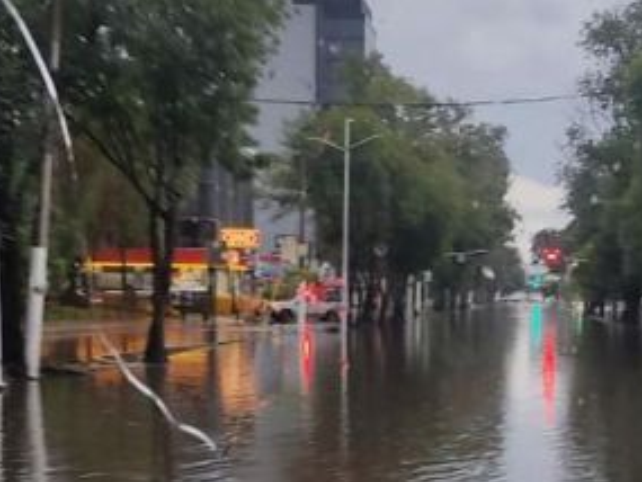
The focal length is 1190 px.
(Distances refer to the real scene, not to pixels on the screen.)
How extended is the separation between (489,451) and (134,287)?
57.9m

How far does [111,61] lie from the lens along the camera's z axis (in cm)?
2220

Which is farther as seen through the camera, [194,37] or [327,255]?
[327,255]

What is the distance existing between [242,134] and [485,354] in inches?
420

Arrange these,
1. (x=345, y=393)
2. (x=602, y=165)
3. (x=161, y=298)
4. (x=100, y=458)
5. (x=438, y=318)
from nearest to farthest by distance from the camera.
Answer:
(x=100, y=458) → (x=345, y=393) → (x=161, y=298) → (x=602, y=165) → (x=438, y=318)

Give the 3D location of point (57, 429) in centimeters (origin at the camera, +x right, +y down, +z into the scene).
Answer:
(-309, 224, 1444)

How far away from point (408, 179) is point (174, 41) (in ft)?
90.8

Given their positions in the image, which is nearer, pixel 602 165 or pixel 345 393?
pixel 345 393

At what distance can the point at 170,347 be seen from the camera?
3248 centimetres

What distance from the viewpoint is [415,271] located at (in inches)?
2284

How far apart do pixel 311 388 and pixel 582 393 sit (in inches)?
182

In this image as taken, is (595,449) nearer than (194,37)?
Yes

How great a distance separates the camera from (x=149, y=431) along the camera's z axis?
46.0 feet

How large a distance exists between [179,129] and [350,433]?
11601mm

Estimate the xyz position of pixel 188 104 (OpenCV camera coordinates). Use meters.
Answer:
(-2.50, -2.60, 23.34)

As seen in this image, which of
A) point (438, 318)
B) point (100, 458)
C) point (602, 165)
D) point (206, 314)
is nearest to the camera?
point (100, 458)

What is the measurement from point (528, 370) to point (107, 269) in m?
48.8

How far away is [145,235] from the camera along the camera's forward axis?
56.5 meters

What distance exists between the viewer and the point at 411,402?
1794cm

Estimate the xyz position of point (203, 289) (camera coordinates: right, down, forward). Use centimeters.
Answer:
(-614, 262, 6443)

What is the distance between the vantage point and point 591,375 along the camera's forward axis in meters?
24.3

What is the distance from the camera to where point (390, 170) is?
48.5 metres

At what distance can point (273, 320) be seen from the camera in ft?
185
